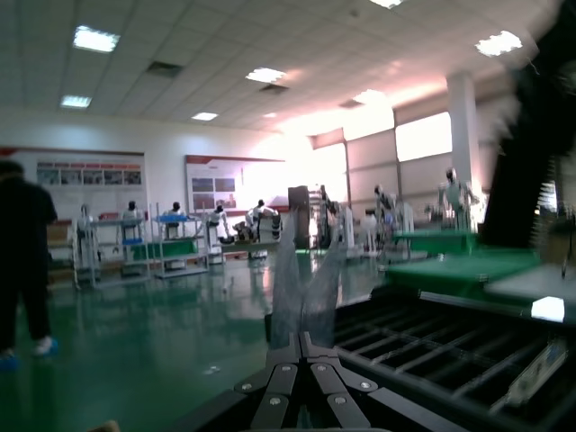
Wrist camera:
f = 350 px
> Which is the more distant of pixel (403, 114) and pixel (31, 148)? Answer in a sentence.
From the camera's viewpoint, the farther of pixel (403, 114) and pixel (31, 148) is pixel (403, 114).
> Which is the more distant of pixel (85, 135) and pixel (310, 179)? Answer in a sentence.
From the camera's viewpoint, the farther of pixel (85, 135) and pixel (310, 179) is pixel (310, 179).
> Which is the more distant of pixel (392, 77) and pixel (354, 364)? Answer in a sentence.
From the camera's viewpoint, the farther of pixel (392, 77) and pixel (354, 364) is pixel (392, 77).
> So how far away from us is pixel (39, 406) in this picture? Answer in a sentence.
Judging by eye, pixel (39, 406) is 2.22 meters from the camera.
